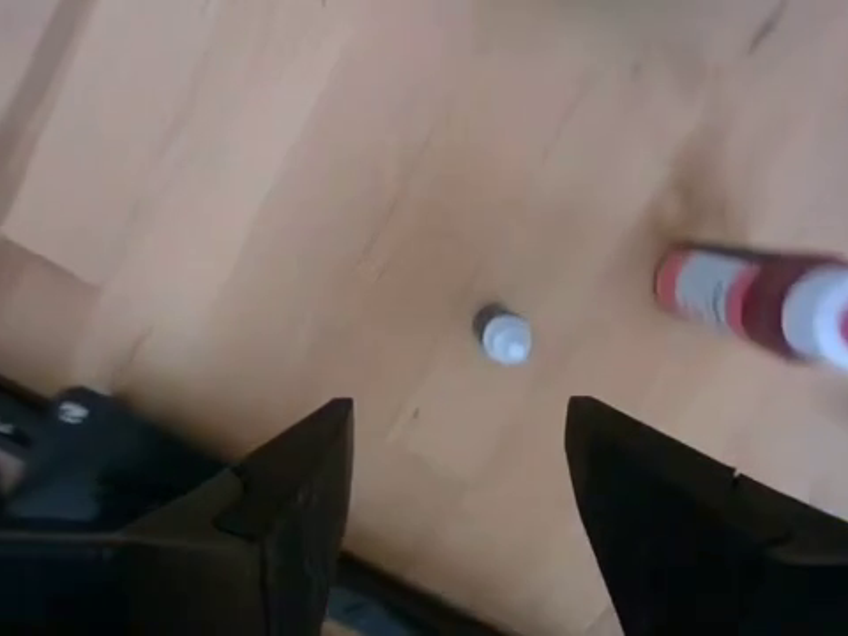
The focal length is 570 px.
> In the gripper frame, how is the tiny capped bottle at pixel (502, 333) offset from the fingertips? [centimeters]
Right: 3.5 cm, down: 2.7 cm, forward: 11.9 cm
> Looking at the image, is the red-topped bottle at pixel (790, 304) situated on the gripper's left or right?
Right
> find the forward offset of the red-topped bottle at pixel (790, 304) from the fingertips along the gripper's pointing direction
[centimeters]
6.3 cm
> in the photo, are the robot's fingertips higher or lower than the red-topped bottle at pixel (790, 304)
Lower
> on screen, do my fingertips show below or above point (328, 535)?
Above
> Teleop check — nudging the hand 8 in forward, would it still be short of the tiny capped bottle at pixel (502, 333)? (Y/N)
N
